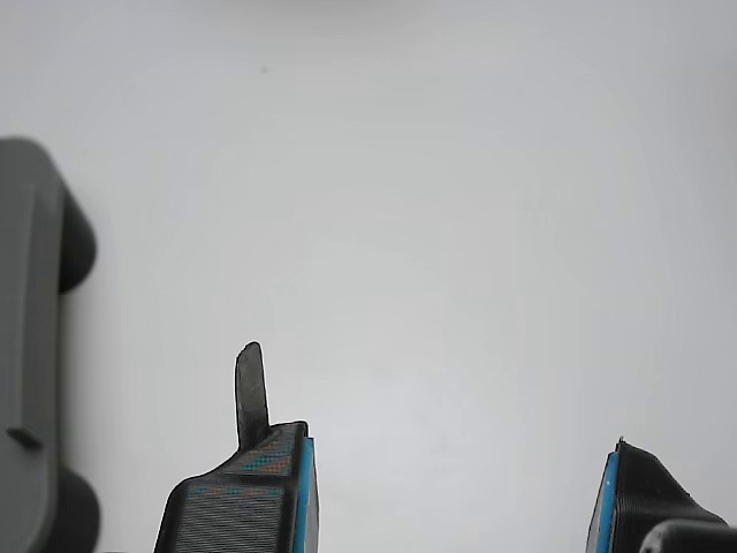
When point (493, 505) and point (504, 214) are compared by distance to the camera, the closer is point (493, 505).
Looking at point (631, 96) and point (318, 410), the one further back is point (631, 96).
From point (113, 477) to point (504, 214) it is 7.4 inches.
